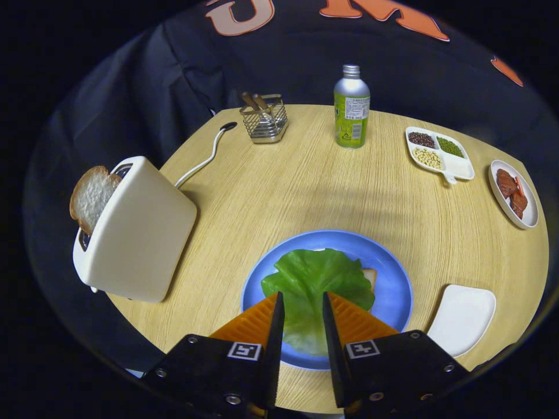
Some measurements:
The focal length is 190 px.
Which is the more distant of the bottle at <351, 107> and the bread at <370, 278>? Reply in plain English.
That would be the bottle.
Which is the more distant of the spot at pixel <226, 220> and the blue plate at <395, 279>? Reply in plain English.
That would be the spot at pixel <226, 220>.
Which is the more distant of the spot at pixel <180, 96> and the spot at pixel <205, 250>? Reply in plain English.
That would be the spot at pixel <180, 96>.
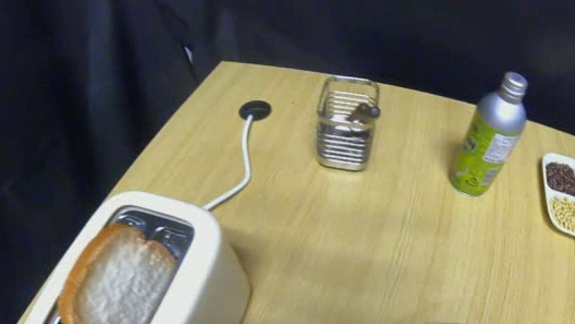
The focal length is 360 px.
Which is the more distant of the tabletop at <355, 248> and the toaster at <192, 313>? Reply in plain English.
That would be the tabletop.
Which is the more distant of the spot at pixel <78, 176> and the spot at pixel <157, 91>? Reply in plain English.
That would be the spot at pixel <157, 91>.
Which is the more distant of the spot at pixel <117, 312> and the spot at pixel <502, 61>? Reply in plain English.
That would be the spot at pixel <502, 61>.
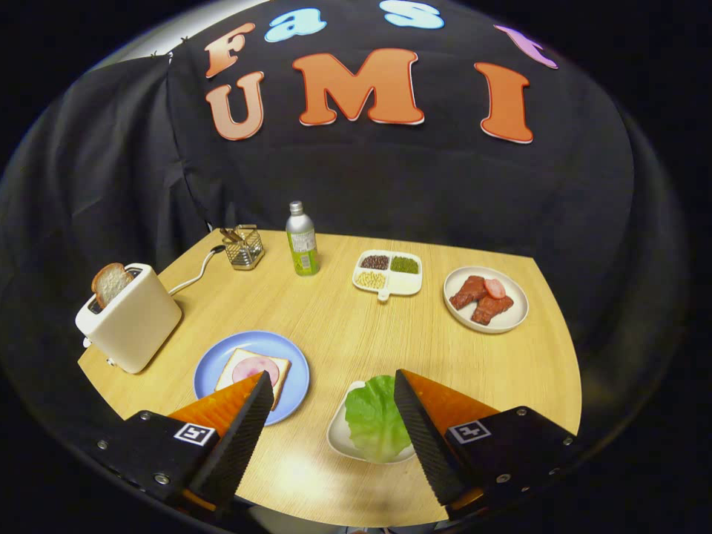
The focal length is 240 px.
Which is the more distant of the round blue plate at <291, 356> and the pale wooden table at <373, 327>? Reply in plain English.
That would be the pale wooden table.
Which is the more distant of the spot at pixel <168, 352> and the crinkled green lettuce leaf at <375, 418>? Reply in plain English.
That would be the spot at pixel <168, 352>.
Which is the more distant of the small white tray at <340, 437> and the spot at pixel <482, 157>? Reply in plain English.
That would be the spot at pixel <482, 157>.
